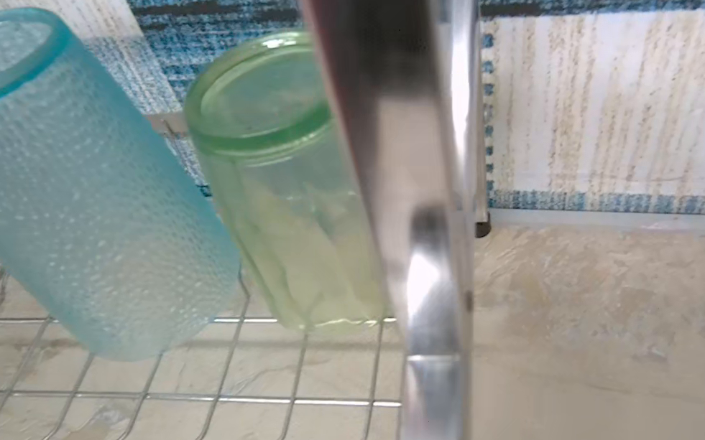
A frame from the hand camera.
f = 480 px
Input: More than 4 in between the camera and the teal cup at 59,187? True or false?
Output: true
Input: Along the optical axis, what's the offset from point 179,246 to point 199,356?
Output: 2.8 in
Input: How far is point 115,44 from where the picture was taken?
Output: 13.3 in
